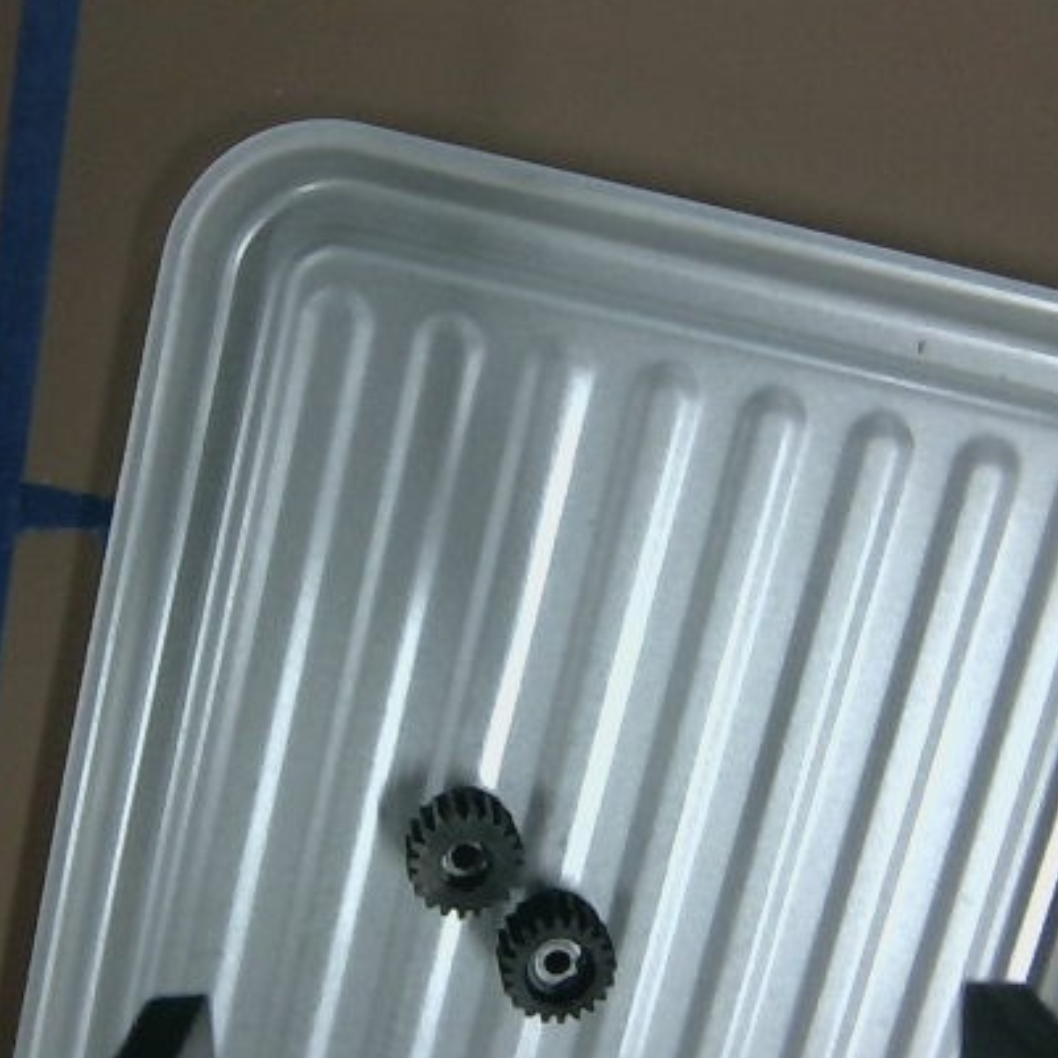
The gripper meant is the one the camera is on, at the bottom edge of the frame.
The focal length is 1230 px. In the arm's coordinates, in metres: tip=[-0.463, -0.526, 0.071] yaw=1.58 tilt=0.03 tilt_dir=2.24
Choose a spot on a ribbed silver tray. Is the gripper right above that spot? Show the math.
Ribbed silver tray: at (302, 470)
Spot straight below the gripper: (543, 839)
Error right in the image ≈ -0.042 m
Error up in the image ≈ 0.071 m
Image right, in the arm's axes = (cos(yaw), sin(yaw)) = (cos(1.58), sin(1.58)) = (-0.009, 1.000)
Image up, in the arm's axes = (-sin(yaw), cos(yaw)) = (-1.000, -0.009)
Move = error right × image right + error up × image up = -0.042 × (-0.009, 1.000) + 0.071 × (-1.000, -0.009) = (-0.071, -0.043) m
Goal = tip + move = (-0.463, -0.526) + (-0.071, -0.043) = (-0.534, -0.569) m
Distance to move = √((-0.071)² + (-0.043)²) = 0.083 m
Lined up (within 0.02 m)? 0.083 ≥ 0.02, so no
